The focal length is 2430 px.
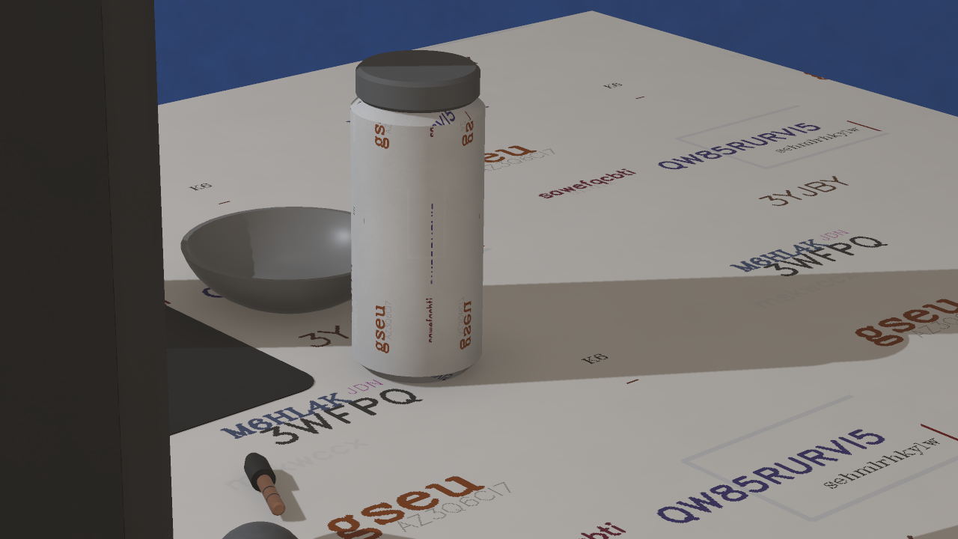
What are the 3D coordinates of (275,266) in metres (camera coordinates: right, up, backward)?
(-0.110, 0.001, -1.312)

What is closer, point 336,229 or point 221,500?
point 221,500

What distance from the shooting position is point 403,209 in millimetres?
1142

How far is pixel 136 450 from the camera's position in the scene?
1.772 ft

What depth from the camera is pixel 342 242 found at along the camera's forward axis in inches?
51.82

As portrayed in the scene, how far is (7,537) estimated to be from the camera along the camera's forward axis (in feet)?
1.811

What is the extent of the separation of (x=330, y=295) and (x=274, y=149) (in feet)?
0.991

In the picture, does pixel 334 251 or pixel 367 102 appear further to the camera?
pixel 334 251

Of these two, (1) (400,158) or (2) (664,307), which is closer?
(1) (400,158)

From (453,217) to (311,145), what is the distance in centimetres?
39.5

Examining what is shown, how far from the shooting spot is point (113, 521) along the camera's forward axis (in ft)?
1.793

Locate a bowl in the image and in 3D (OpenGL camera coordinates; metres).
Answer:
(275, 257), at (-0.111, 0.007, -1.317)

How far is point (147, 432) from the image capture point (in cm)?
53.8

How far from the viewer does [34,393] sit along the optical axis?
53.8cm

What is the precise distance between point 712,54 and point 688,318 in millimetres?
512

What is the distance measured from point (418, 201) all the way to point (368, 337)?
0.255 feet

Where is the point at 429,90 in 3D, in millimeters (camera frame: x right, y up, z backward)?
(-23, 83, -1124)

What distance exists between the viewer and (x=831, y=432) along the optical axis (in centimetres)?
113.2
